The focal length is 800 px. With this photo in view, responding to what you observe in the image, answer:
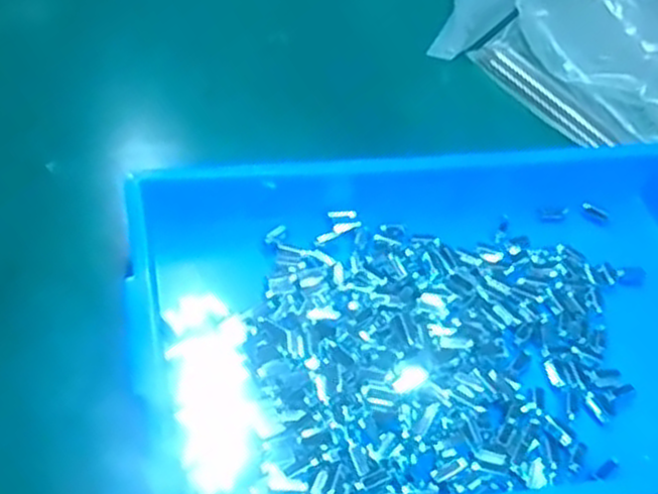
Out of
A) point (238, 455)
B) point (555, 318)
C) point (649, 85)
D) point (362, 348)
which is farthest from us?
point (649, 85)

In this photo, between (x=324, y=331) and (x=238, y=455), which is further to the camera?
(x=324, y=331)

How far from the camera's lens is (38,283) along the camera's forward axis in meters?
0.539

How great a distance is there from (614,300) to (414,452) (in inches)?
8.19

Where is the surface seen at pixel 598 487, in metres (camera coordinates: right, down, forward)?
(0.146, 0.132, 0.436)

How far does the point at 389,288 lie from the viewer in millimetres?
552

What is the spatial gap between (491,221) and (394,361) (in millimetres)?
174

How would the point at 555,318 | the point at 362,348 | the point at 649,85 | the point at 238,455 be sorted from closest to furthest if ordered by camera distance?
the point at 238,455 → the point at 362,348 → the point at 555,318 → the point at 649,85

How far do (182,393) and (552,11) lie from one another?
0.495 meters

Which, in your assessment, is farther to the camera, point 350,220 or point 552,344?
point 350,220

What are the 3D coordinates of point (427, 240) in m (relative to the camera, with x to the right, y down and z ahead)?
(0.071, -0.003, 0.592)

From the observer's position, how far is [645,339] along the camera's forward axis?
0.552 meters

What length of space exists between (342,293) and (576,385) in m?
0.162

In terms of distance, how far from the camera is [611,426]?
1.635 feet

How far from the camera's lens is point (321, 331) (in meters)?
0.508

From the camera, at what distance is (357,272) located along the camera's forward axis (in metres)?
0.563

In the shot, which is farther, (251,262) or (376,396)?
(251,262)

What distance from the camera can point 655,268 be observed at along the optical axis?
0.600m

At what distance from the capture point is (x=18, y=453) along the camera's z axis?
465 mm

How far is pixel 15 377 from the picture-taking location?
497mm

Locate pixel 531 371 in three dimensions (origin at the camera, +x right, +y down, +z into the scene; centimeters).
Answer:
(13.0, 8.2, 52.3)

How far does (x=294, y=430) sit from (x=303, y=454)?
0.64 inches

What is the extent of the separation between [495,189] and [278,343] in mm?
228
